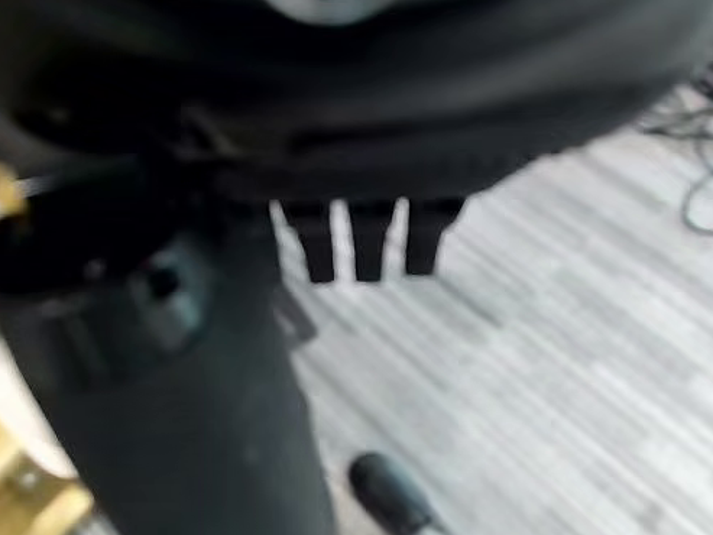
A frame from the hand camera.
Determine the distance from pixel x=440, y=347 to pixel x=48, y=505.
a. 485 millimeters b. 298 millimeters
a
distance from camera to pixel x=253, y=370?
a. 38 millimeters b. 20 millimeters c. 71 millimeters d. 133 millimeters
c
How far away from the viewer does pixel x=424, y=349 sit?
a. 275 millimeters b. 589 millimeters
b
Give an estimate of the distance between pixel x=194, y=298 and pixel x=331, y=200.
a. 25 millimeters b. 45 millimeters c. 79 millimeters
a
From this vantage point, how far off is pixel x=331, y=200?
a. 356 millimeters b. 69 millimeters c. 120 millimeters d. 206 millimeters
b
what depth is pixel x=194, y=298 at
a. 171 millimeters b. 102 millimeters c. 61 millimeters d. 37 millimeters
c
i need the depth for pixel x=48, y=505
a. 476 millimeters b. 312 millimeters
a
Between pixel x=253, y=181 and pixel x=440, y=347, which is nearer the lens?
a. pixel x=440, y=347 b. pixel x=253, y=181
b
